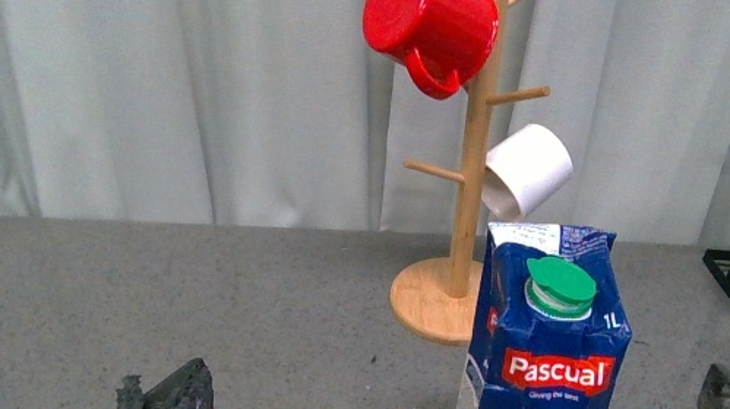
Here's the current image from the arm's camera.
the red mug approach depth from the jaw tips: 33.1 centimetres
the red mug vertical displacement from end effector boresight, wrist camera: Up 2.1 centimetres
